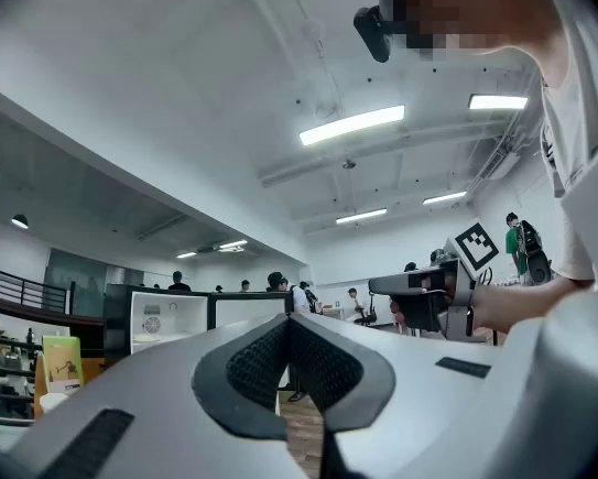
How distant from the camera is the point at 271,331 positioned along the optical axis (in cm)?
8.7

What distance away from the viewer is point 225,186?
225.4 centimetres

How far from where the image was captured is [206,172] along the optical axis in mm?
1912

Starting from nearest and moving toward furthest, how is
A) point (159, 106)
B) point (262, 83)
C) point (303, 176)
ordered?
1. point (159, 106)
2. point (262, 83)
3. point (303, 176)

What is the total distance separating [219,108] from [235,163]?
3.049ft

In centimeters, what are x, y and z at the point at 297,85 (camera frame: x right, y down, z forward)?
(2.0, -215.2, 179.7)

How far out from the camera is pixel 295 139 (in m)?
2.65

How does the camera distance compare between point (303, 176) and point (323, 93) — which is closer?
point (323, 93)

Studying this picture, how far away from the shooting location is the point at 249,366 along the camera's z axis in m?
0.07

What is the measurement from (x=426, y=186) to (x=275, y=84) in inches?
173.97

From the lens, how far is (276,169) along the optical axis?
322.6 centimetres

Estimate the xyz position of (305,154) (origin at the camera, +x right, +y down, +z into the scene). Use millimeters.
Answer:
(142, -1631, 2971)

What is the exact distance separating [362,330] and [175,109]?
102.75 inches

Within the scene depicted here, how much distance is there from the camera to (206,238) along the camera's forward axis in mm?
4939

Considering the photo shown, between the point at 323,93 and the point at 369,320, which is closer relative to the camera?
the point at 323,93

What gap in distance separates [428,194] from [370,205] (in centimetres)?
166.4

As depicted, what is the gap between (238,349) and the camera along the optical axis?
0.07 metres

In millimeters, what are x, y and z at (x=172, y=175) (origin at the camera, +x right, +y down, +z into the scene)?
(-1329, -668, 1401)

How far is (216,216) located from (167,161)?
88.3 centimetres

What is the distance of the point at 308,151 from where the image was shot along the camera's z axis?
9.520ft

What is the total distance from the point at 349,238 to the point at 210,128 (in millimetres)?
4683

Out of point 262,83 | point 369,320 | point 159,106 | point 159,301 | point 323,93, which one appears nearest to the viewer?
point 159,301

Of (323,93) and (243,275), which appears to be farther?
(243,275)
